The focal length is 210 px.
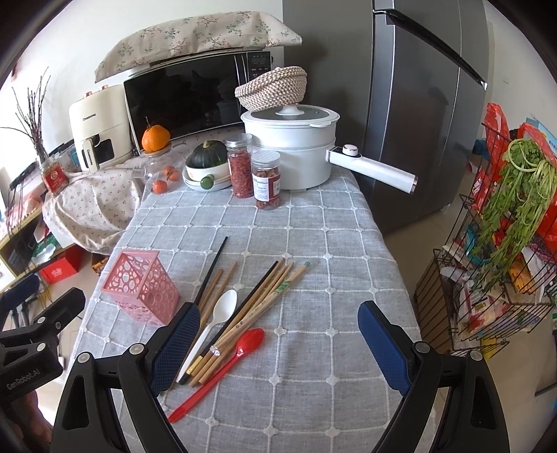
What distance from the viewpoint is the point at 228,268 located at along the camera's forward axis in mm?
356

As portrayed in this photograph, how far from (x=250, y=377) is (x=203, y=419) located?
0.09 meters

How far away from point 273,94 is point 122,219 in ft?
2.10

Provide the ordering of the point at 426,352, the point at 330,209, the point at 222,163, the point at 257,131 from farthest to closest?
the point at 222,163
the point at 330,209
the point at 257,131
the point at 426,352

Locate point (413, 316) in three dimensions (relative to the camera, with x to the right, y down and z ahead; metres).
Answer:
(0.207, 0.111, 0.274)

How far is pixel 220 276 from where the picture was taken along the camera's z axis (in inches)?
13.61

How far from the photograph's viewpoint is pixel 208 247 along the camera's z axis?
391 millimetres

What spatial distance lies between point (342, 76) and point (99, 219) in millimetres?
920

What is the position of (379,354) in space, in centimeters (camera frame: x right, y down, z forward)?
(4.4, 4.8, 7.9)

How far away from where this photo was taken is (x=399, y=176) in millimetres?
372

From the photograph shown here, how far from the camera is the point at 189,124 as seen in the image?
1.748 feet

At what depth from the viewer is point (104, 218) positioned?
0.56 meters

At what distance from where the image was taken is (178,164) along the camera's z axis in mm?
544

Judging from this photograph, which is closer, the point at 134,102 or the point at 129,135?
the point at 134,102

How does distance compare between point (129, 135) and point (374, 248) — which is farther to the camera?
point (129, 135)

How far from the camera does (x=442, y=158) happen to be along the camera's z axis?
62.8 centimetres

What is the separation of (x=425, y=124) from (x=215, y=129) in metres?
0.67

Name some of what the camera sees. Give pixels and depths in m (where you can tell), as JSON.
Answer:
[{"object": "chopsticks", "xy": [259, 307], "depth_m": 0.294}, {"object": "wire rack", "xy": [464, 314]}]
